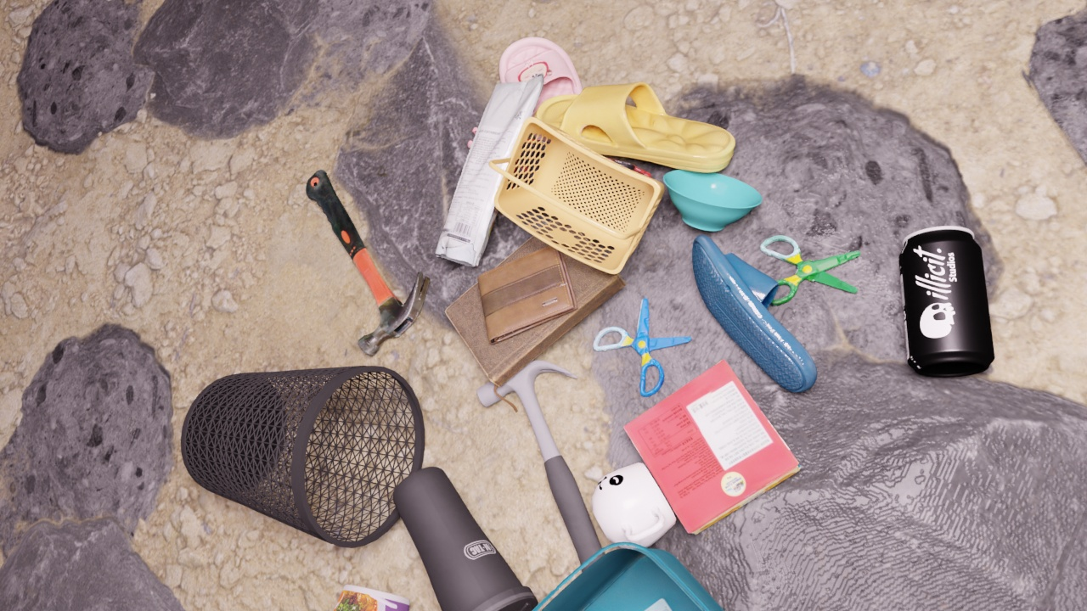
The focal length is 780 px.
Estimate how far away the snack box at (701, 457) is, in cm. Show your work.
Edges: (672, 393), (746, 503)
True size across the line of sight: about 15.1 cm
Size in pixels = sqrt((746 - 672)^2 + (503 - 393)^2) = 133 px
Distance = focal length * true size / size in pixels = 780 * 15.1 / 133 = 88.6 cm
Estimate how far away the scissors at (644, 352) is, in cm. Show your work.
Edges: (600, 330), (662, 385)
True size across the line of sight: about 10.3 cm
Size in pixels = sqrt((662 - 600)^2 + (385 - 330)^2) = 83 px
Distance = focal length * true size / size in pixels = 780 * 10.3 / 83 = 96.8 cm
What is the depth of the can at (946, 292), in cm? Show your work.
Edges: (938, 226), (952, 376)
True size across the line of sight: about 15.9 cm
Size in pixels = sqrt((952 - 938)^2 + (376 - 226)^2) = 151 px
Distance = focal length * true size / size in pixels = 780 * 15.9 / 151 = 82.1 cm
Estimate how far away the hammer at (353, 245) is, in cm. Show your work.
Edges: (317, 170), (378, 350)
True size across the line of sight: about 28.5 cm
Size in pixels = sqrt((378 - 317)^2 + (350 - 170)^2) = 190 px
Distance = focal length * true size / size in pixels = 780 * 28.5 / 190 = 117.0 cm
